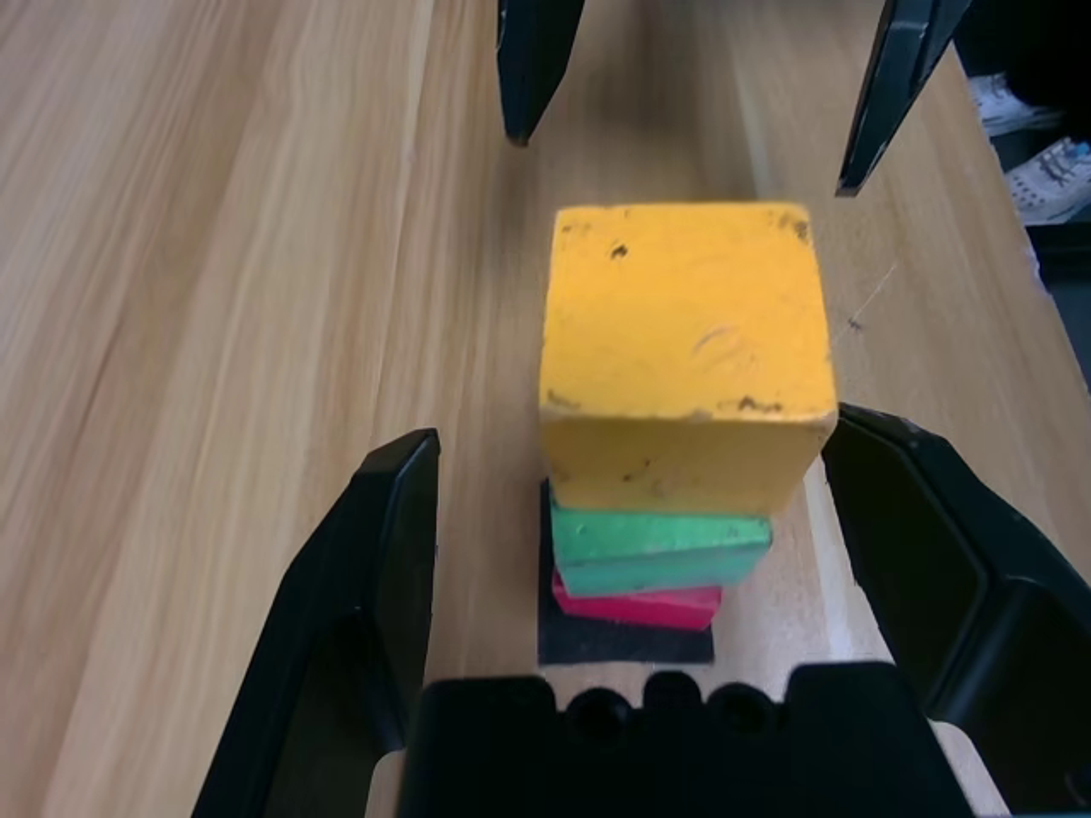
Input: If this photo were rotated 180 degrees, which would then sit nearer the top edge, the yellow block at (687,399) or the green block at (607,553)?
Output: The green block
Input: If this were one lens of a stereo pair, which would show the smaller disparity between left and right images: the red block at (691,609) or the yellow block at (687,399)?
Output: The red block
